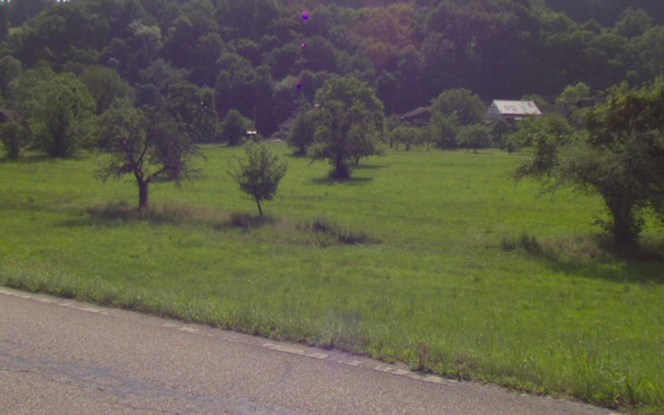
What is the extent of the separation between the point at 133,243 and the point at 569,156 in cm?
2110

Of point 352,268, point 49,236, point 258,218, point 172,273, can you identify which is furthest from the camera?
point 258,218

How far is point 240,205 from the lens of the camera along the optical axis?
50330 mm

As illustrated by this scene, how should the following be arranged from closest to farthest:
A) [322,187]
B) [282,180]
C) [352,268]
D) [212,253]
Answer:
[352,268] < [212,253] < [282,180] < [322,187]

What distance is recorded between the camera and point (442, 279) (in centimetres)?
2819

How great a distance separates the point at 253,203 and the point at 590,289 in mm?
28572

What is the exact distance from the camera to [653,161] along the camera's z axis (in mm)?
31848

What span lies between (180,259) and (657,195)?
20.3m

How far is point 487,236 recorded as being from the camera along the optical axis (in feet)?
128

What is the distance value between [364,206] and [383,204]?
208 centimetres

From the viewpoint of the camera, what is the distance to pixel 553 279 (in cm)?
2877

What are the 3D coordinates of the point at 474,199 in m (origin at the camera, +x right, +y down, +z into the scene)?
(11.27, -0.71, 57.40)

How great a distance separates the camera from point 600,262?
33046 mm

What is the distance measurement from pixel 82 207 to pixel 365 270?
25835 mm

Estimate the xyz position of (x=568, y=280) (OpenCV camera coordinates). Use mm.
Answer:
(9256, 2753, 28856)

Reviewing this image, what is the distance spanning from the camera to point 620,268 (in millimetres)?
32074

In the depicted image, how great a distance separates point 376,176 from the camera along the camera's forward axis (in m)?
77.2

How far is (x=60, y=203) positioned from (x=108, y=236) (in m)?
13.7

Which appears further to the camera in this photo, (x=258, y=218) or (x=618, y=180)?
(x=258, y=218)

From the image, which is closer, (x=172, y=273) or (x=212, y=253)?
(x=172, y=273)

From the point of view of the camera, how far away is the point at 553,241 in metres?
37.3

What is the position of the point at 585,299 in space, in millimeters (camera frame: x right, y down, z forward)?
(8386, 2936, 24486)
